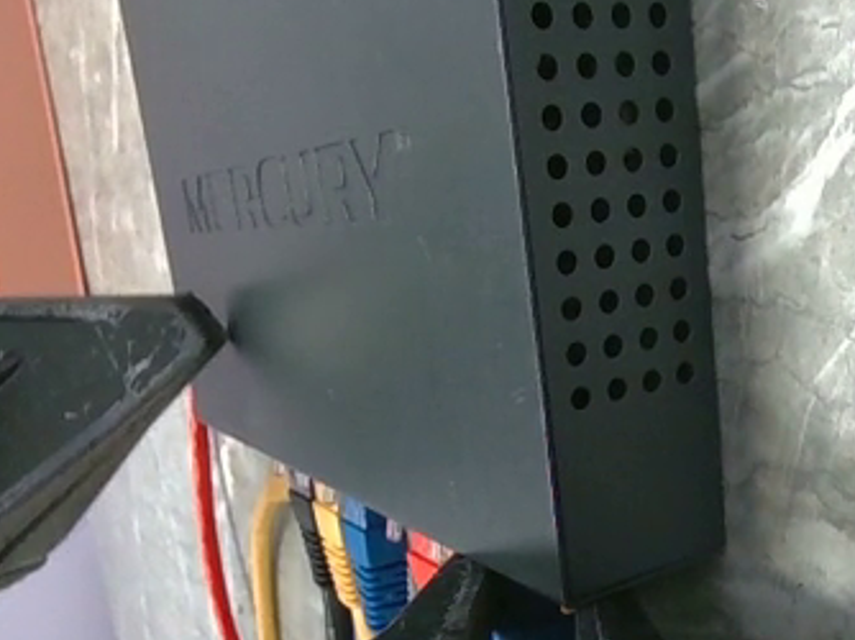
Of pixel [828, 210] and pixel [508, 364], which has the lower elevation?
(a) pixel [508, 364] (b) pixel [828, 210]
(b) pixel [828, 210]
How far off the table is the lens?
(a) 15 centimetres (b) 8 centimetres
(b) 8 centimetres
